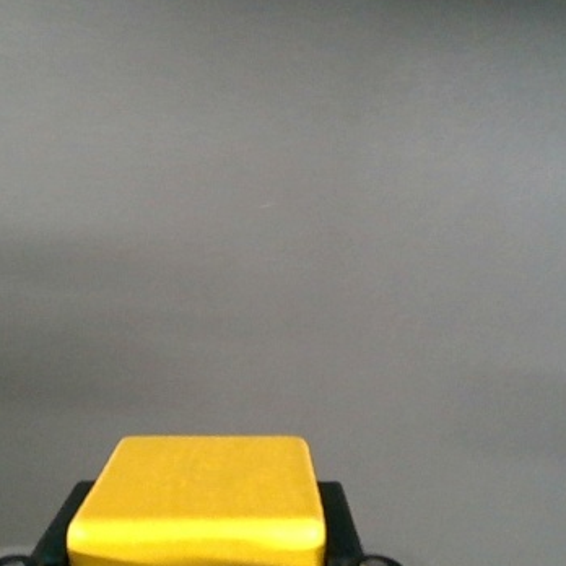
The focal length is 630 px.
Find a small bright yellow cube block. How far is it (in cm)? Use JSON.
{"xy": [197, 534], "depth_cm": 12.1}
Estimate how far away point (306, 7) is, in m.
0.377
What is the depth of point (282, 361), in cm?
43.9
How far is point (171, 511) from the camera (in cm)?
12.7
